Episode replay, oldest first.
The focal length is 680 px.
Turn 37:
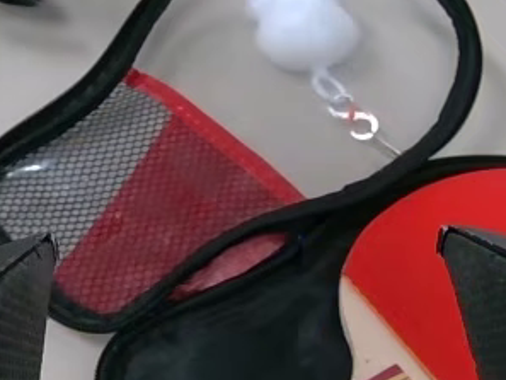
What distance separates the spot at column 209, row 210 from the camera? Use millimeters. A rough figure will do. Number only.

312

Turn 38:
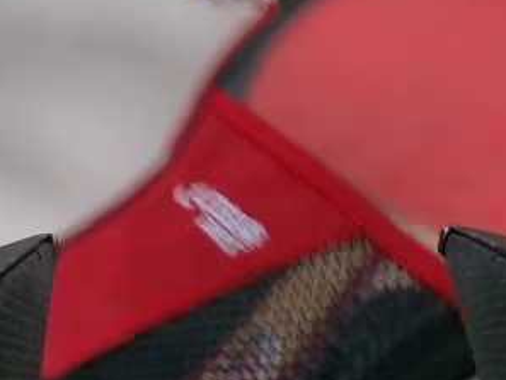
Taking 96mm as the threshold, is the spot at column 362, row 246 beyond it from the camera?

Yep.

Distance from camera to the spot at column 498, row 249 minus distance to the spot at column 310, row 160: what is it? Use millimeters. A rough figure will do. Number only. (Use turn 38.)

-124

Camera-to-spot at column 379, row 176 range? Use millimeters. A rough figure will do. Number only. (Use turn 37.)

308

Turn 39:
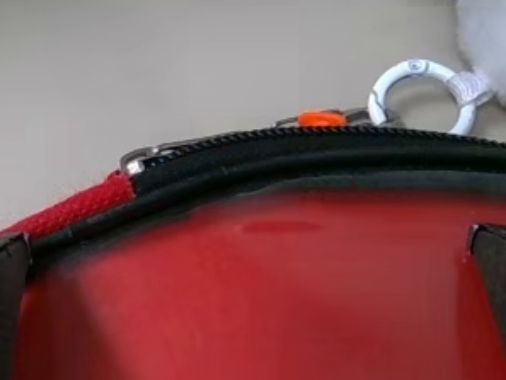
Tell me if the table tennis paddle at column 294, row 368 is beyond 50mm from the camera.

Yep.

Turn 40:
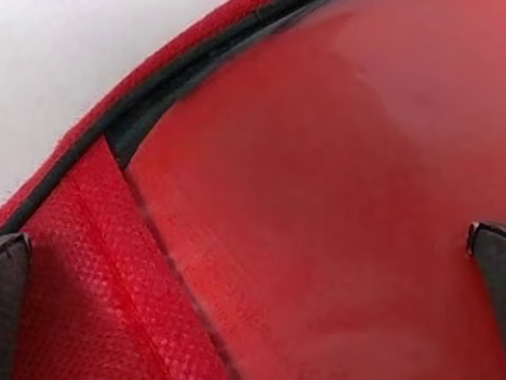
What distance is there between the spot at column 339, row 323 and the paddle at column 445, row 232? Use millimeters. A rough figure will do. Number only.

23

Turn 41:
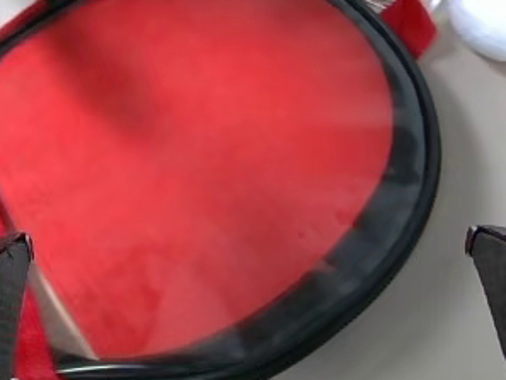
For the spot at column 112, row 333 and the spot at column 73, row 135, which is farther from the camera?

spot at column 73, row 135

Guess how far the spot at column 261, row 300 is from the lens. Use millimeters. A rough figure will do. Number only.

192

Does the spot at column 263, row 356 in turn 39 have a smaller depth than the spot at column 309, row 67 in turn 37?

Yep.

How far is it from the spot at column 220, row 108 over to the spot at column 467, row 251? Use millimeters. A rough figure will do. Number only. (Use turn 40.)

45

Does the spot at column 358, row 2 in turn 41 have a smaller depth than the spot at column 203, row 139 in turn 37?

Yep.

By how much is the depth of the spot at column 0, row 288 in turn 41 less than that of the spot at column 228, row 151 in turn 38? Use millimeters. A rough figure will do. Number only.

138

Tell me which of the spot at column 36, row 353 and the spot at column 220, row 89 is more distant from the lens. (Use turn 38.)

spot at column 220, row 89

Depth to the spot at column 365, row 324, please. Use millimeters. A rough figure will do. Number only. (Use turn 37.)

252

